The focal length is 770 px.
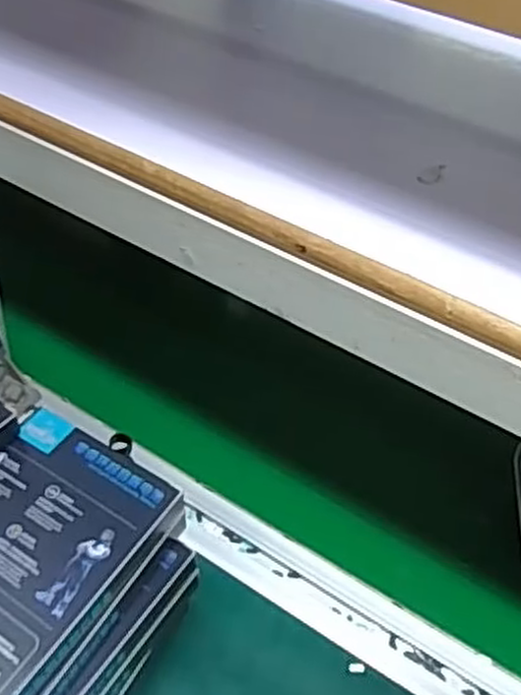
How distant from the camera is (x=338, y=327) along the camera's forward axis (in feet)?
1.205

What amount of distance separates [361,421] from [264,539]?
6.40 inches

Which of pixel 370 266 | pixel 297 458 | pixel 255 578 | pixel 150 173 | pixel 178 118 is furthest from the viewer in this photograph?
pixel 297 458

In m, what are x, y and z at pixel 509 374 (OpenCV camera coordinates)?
(0.107, 0.011, 0.332)

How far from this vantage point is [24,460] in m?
0.398

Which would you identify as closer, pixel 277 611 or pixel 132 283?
pixel 277 611

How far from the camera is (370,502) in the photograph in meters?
0.639

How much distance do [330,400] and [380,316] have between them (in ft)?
0.935

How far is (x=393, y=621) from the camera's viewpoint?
48.1 cm

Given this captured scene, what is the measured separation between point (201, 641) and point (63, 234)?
269mm

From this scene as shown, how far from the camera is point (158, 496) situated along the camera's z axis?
386 mm

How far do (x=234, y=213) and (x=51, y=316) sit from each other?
229mm

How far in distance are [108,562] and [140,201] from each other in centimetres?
17.4

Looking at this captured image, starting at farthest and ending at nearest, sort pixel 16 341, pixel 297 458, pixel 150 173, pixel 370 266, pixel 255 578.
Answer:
pixel 297 458
pixel 16 341
pixel 255 578
pixel 150 173
pixel 370 266

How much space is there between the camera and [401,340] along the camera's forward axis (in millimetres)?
353

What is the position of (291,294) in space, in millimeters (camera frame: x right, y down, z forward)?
(15, -26, 373)

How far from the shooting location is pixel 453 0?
181.8 cm

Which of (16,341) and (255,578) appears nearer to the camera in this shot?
(255,578)

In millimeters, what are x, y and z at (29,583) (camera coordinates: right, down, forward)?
(-102, 102, 353)

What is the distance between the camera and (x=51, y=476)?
39.0cm

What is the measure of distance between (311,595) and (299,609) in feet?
0.046

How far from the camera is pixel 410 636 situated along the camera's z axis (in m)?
0.475

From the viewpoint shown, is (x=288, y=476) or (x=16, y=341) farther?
(x=288, y=476)
